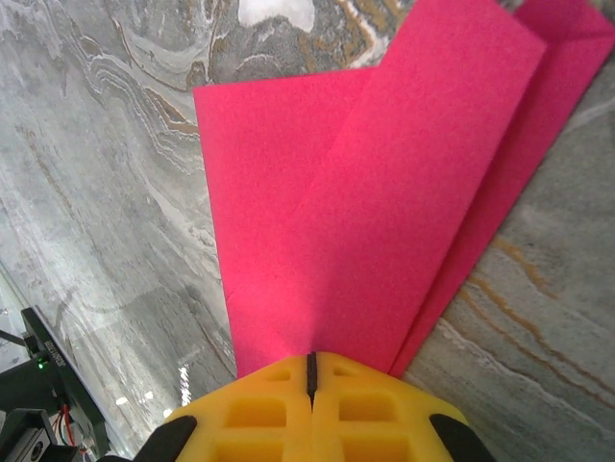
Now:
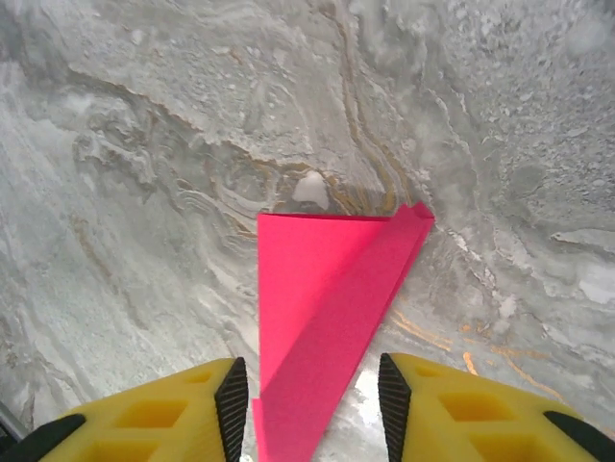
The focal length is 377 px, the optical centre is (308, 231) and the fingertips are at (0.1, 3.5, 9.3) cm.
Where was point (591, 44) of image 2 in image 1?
out of view
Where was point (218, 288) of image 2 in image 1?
[168, 229]
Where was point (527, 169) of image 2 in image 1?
out of view
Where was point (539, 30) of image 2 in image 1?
out of view
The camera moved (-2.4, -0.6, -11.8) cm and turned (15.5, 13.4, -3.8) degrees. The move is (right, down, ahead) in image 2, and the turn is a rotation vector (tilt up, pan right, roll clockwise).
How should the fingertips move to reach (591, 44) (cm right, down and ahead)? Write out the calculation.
Same point in image 1: out of view, so can't triangulate
Depth ≈ 13.7 cm
Right of the camera ≈ 10.4 cm
Down from the camera ≈ -6.9 cm
Offset = (right, down, depth) − fingertips = (10.4, -6.9, 13.7) − (0.1, 3.5, 9.3) = (10.3, -10.4, 4.4) cm
Is that point where the fingertips would close? no
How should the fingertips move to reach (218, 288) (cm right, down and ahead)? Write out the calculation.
Same point in image 1: (168, 229)
Lens distortion: small
Without the rotation = (168, 229) rotated by (-15.5, -13.4, 3.8) degrees = (45, 326)
Parallax in x = 45 − 218 = -173 px
Pixels from centre = 45 − 308 = -263 px
Depth = (focal length × move right − pixels from centre × move ahead) / parallax = (377 × (-2.4) − (-263) × (-11.8)) / (-173) = (-904.8 − 3103.4) / (-173) = -4008.2 / (-173) = 23.2 cm
Right of the camera = (x − centre x) × depth / focal length = (218 − 308) × 23.2 / 377 = -5.5 cm
Down from the camera = (y − centre y) × depth / focal length = (288 − 231) × 23.2 / 377 = 3.5 cm
Offset = (right, down, depth) − fingertips = (-5.5, 3.5, 23.2) − (0.1, 3.5, 9.3) = (-5.6, 0.0, 13.9) cm
Is that point where the fingertips would close? no
